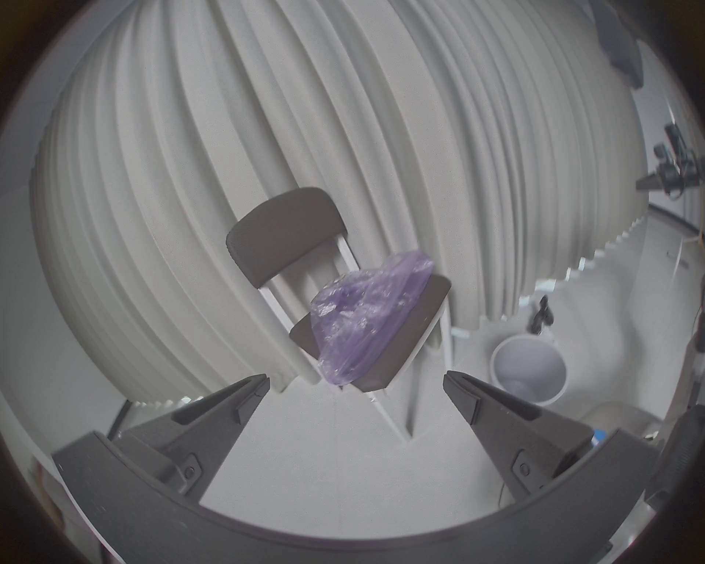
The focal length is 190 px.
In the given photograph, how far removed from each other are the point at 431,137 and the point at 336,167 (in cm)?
31.2

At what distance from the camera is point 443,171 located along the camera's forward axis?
1.672 ft

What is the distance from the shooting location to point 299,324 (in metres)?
0.57

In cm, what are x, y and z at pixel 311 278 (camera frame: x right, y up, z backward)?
(-14.9, 1.8, -69.4)

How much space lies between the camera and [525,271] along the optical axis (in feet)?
2.36

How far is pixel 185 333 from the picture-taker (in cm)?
67.5

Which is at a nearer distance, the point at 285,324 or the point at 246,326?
the point at 285,324

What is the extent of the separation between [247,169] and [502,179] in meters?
0.82

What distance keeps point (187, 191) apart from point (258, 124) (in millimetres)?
317

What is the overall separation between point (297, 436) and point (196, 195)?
983mm

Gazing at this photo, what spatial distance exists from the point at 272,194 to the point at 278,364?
761 mm

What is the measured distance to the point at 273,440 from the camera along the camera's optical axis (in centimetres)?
65.5

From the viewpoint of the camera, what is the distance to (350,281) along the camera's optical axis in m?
0.55

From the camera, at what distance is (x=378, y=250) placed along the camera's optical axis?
669 mm

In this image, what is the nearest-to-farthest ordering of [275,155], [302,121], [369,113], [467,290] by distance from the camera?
1. [369,113]
2. [302,121]
3. [275,155]
4. [467,290]

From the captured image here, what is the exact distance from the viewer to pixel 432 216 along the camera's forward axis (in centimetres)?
61.8

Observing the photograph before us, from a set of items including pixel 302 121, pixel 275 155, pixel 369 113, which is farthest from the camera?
pixel 275 155

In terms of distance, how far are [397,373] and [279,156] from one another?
0.74 meters

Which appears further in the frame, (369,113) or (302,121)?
(302,121)

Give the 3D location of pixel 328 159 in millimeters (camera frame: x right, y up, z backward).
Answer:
(-74, 387, -532)

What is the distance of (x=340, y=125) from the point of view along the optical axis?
19.54 inches

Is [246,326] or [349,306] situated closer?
[349,306]

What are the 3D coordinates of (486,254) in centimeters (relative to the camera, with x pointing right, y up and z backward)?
(52.9, 11.2, -65.3)
